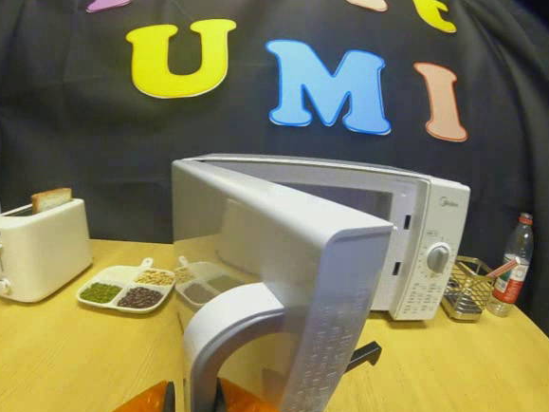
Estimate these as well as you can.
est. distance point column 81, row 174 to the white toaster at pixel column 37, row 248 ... 45.7 cm.
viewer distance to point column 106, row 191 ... 77.7 cm.
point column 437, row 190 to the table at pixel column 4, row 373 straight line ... 60.5 cm.
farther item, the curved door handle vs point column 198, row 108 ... Point column 198, row 108.
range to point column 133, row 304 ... 40.8 cm.
